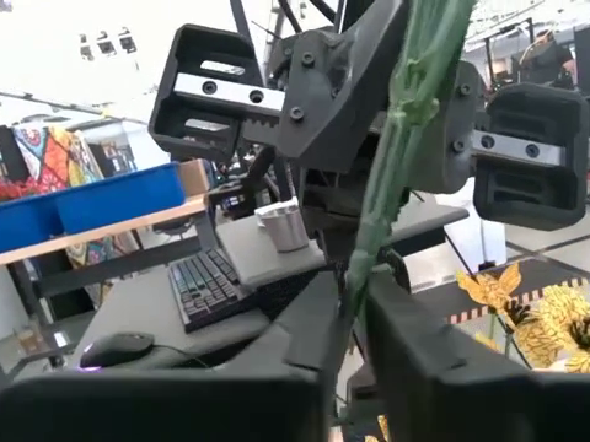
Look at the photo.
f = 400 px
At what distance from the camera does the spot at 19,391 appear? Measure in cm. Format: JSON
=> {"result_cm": 4}
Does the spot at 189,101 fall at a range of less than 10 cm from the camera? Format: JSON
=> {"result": false}
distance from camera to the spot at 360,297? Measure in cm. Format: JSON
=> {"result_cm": 10}
